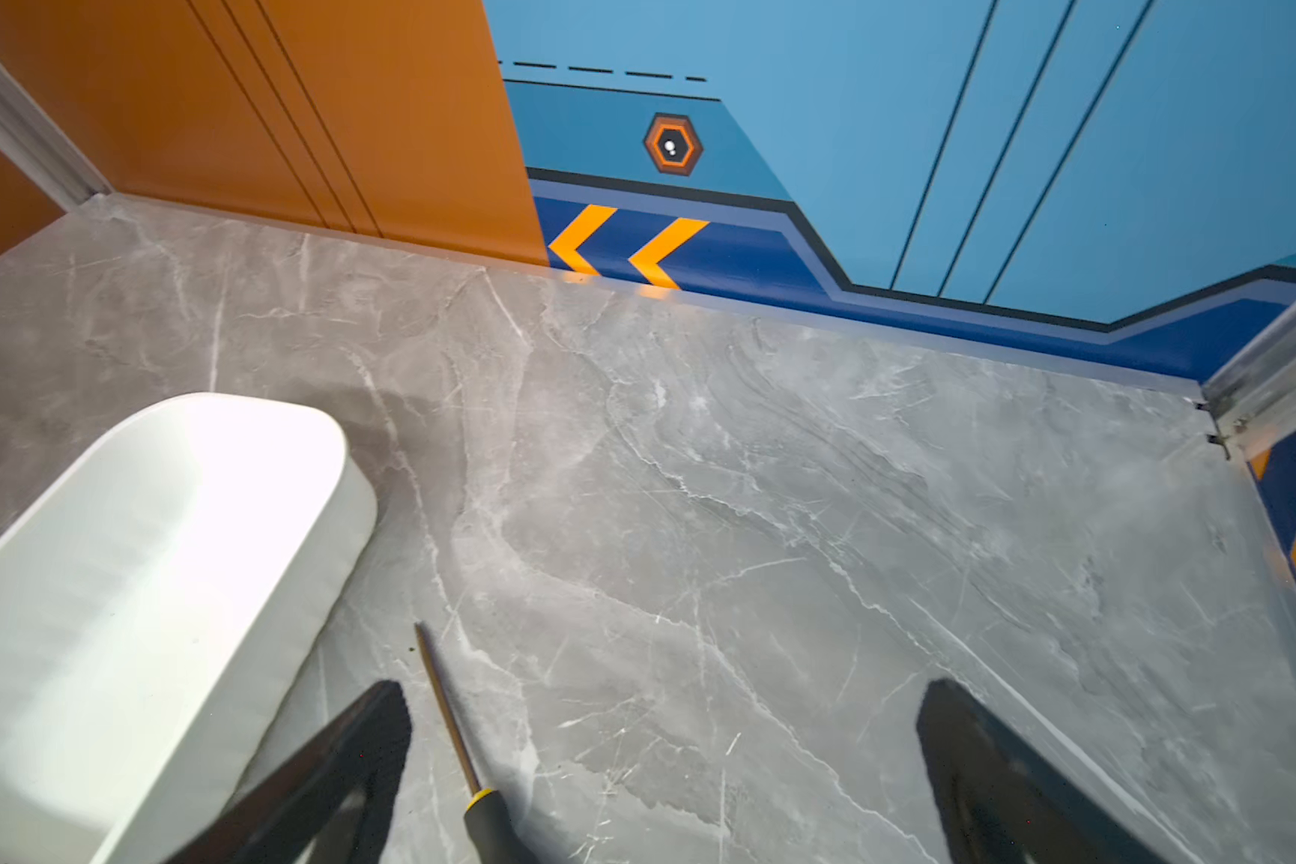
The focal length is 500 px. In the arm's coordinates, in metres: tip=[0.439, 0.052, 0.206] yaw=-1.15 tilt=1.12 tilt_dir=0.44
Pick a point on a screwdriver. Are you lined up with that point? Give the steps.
Screwdriver: pixel (506, 854)
Where the gripper would land if it went straight down: (685, 782)
Offset right in the image: about -0.080 m
Offset up in the image: about -0.024 m
Image right, in the arm's axes = (cos(yaw), sin(yaw)) = (cos(-1.15), sin(-1.15)) = (0.408, -0.913)
Image up, in the arm's axes = (-sin(yaw), cos(yaw)) = (0.913, 0.408)
Move = offset right * image right + offset up * image up = -0.080 * (0.408, -0.913) + (-0.024) * (0.913, 0.408) = (-0.055, 0.063) m
Goal = tip + move = (0.439, 0.052) + (-0.055, 0.063) = (0.384, 0.115) m
Length of the move = sqrt((-0.055)^2 + 0.063^2) = 0.084 m
Lined up (within 0.02 m)? 0.084 >= 0.02, so no
